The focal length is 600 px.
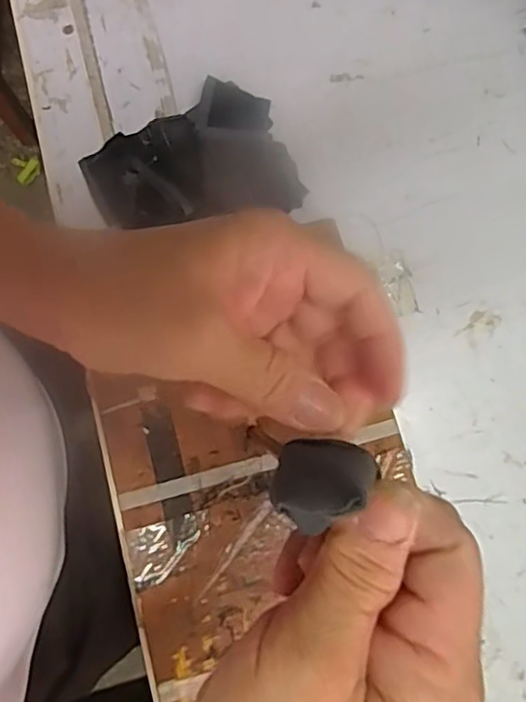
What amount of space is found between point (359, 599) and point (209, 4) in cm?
39.6

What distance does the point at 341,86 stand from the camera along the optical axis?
0.416 m

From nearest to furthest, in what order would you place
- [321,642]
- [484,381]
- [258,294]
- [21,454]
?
1. [321,642]
2. [258,294]
3. [21,454]
4. [484,381]

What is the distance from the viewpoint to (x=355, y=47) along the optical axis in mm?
415

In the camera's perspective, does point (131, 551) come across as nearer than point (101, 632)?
Yes

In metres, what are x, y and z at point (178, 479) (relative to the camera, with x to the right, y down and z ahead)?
(-0.053, 0.074, 0.384)

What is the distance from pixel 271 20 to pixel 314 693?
40.7 cm

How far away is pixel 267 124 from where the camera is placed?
39.8 centimetres

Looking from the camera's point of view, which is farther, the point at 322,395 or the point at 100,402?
the point at 100,402

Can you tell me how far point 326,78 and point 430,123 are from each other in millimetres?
82

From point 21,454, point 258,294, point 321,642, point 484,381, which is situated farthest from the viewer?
point 484,381

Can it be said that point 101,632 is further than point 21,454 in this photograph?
Yes

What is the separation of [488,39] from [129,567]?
443 mm

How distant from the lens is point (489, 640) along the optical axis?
1.362 ft

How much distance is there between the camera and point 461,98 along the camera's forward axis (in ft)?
1.386

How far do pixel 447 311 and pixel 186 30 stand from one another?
0.273 metres

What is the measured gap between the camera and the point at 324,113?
1.338 ft

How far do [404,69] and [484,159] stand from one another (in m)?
0.089

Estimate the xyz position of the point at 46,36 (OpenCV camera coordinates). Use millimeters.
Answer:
(-160, -231, 395)

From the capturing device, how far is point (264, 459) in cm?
38.8

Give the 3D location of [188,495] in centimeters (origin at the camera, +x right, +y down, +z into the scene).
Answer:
(-4.7, 8.3, 38.4)

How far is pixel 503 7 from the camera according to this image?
1.410 ft

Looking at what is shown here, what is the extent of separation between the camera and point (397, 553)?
180 mm
